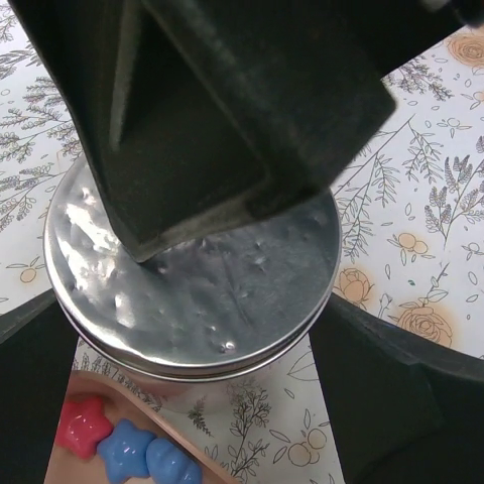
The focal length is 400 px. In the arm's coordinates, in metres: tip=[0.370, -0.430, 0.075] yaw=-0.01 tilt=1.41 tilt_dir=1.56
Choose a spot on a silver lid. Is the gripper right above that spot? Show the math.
Silver lid: pixel (215, 303)
Going straight down, the gripper lands at: (192, 337)
Error right in the image ≈ 0.004 m
Error up in the image ≈ -0.024 m, ignoring height (the point only appears above the landing spot because of the viewpoint)
Image right, in the arm's axes = (cos(yaw), sin(yaw)) = (cos(-0.01), sin(-0.01)) = (1.000, -0.010)
Image up, in the arm's axes = (-sin(yaw), cos(yaw)) = (0.010, 1.000)
Move = error right · image right + error up · image up = 0.004 · (1.000, -0.010) + (-0.024) · (0.010, 1.000) = (0.004, -0.024) m
Target = tip + move = (0.370, -0.430) + (0.004, -0.024) = (0.374, -0.454) m
Length of the move = √(0.004² + (-0.024)²) = 0.024 m
Lined up (within 0.02 m)? 0.024 ≥ 0.02, so no
